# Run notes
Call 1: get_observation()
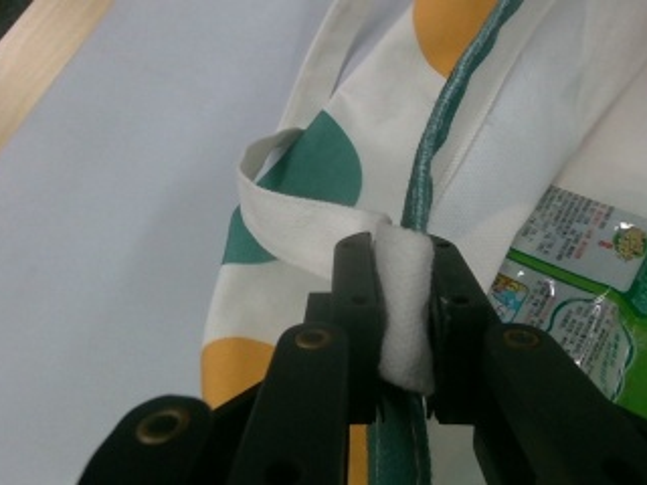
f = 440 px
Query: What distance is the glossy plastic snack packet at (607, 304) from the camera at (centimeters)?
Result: Approximately 19.4 cm
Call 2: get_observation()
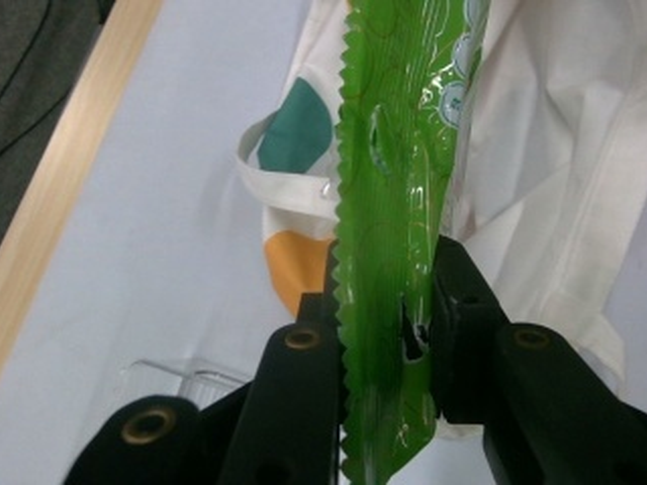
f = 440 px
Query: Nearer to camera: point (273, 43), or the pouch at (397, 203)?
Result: The pouch at (397, 203)
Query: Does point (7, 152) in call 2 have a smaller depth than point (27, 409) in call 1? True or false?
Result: False
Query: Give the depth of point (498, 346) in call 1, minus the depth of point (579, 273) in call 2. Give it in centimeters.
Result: -18.4 cm
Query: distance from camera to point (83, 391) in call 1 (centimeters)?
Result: Approximately 24.1 cm
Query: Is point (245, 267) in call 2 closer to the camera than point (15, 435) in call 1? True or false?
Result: False
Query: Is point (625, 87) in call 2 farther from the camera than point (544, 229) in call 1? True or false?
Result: True
